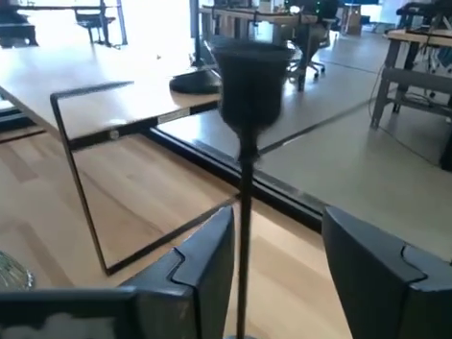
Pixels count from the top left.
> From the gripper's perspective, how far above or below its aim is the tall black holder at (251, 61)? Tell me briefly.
Around 5.3cm up, I think.
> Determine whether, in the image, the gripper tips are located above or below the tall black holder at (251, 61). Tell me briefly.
In the image, the gripper tips are below the tall black holder at (251, 61).
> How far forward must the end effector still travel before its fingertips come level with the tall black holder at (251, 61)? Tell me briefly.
About 1.4cm, forward only.
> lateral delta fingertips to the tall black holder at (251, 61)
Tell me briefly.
From here, 1.2cm to the left.
